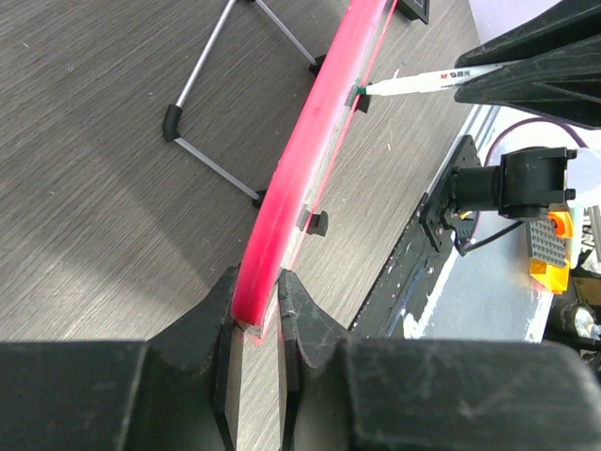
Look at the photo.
> Work out how far point column 63, row 209 is from the camera's viewpoint.
a) 18 inches
b) 9 inches
b
> Please compute the straight-line distance between point column 521, row 262 and point column 536, row 328.
a) 4 inches
b) 13 inches
c) 8 inches
c
> What's the 3D distance point column 352, row 288 to point column 344, row 47?
a) 45 inches
b) 20 inches
c) 30 inches
d) 14 inches
d
> Point column 0, row 261 vs point column 344, row 47: is the first one nearer the camera?
a) No
b) Yes
a
